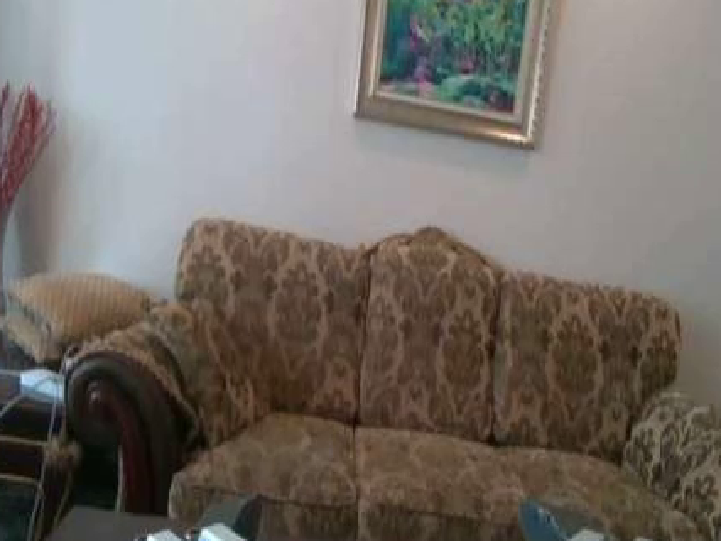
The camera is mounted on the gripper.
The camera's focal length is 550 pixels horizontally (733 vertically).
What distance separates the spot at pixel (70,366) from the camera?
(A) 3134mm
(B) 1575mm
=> B
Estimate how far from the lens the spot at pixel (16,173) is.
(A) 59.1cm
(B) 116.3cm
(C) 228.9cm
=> C
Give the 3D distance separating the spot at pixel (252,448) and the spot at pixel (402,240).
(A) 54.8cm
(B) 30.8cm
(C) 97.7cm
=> C
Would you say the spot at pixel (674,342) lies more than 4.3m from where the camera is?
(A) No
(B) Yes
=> A
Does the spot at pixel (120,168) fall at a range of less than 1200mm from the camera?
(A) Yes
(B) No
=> B
